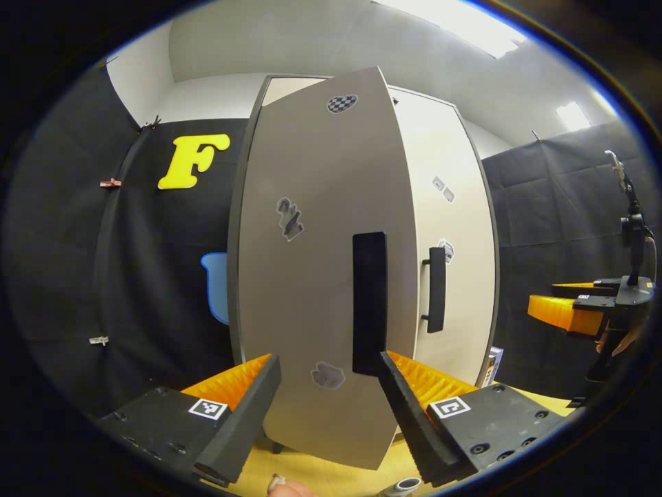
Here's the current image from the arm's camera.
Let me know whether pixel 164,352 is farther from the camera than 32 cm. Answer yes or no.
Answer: yes
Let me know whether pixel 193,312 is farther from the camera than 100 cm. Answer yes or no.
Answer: no
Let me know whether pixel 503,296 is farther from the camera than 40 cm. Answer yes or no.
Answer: yes
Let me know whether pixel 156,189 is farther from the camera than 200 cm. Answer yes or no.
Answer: no
